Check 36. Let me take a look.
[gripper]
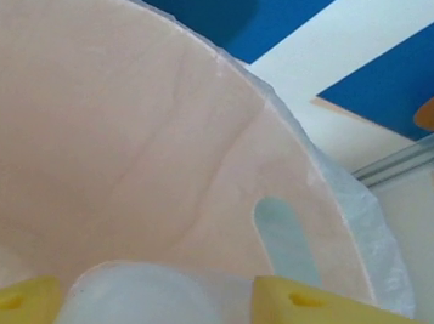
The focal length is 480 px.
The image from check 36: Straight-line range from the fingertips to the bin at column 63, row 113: 8 in.
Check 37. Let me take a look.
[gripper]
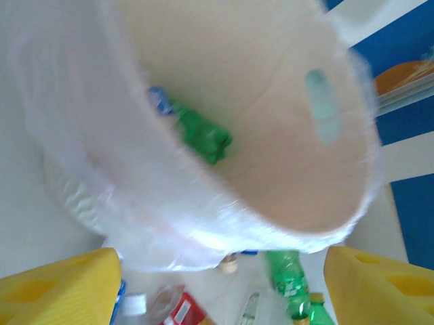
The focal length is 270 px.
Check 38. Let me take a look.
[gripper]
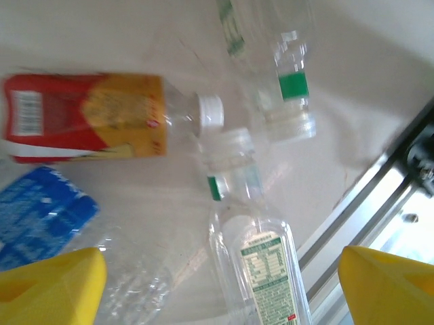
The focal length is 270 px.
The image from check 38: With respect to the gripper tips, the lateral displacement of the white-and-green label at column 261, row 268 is 1 in right.
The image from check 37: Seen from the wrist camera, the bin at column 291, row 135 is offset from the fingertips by 3 in right.
